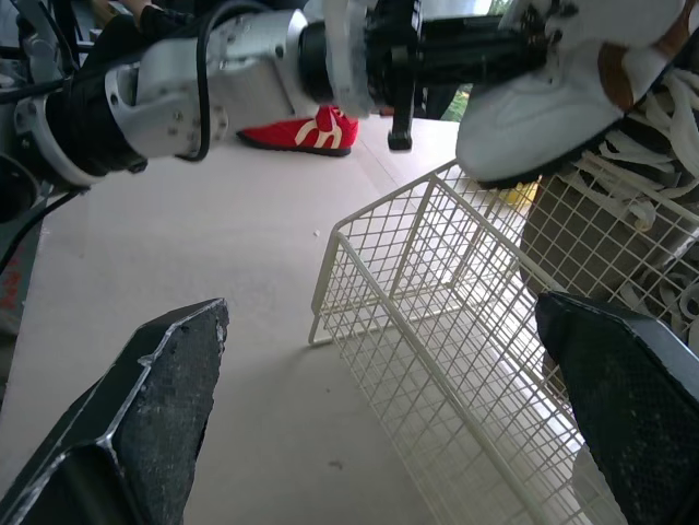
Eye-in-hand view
Give me the depth of the surface at 94,393. (in m) 0.063
Give me the depth of the surface at 519,88. (in m) 0.217
Give me the depth of the surface at 501,237. (in m) 0.223
Give me the depth of the surface at 155,326. (in m) 0.077
Give me the depth of the surface at 582,188. (in m) 0.255
Give me the depth of the surface at 175,147. (in m) 0.257
Depth to the surface at 360,140, please. (in m) 0.632
